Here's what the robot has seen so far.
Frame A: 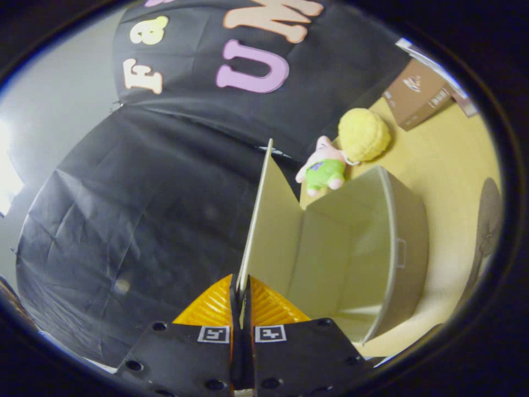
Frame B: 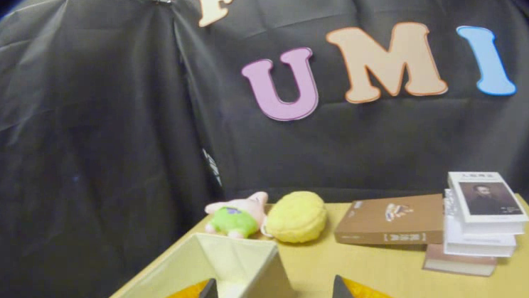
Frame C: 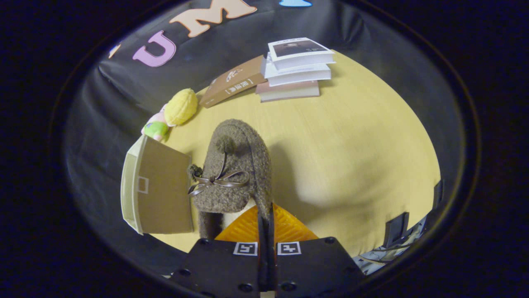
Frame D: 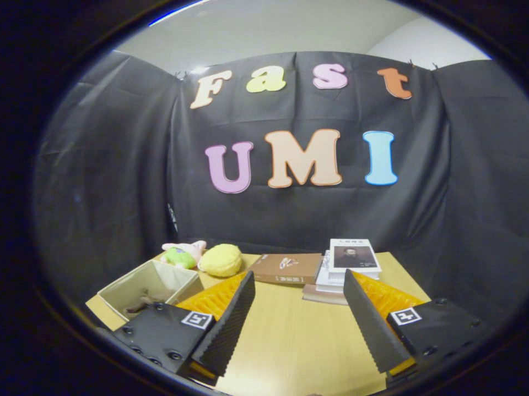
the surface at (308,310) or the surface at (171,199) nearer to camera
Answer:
The surface at (308,310) is closer.
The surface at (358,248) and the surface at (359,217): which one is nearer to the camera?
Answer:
the surface at (358,248)
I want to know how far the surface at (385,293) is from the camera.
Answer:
Depth: 3.2 inches.
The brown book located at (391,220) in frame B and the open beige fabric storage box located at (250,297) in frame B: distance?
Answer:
About 15.1 inches.
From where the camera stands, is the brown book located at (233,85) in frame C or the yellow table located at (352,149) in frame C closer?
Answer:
Pretty sure it's the yellow table.
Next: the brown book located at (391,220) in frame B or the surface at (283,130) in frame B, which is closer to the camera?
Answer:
The brown book located at (391,220) in frame B, it seems.
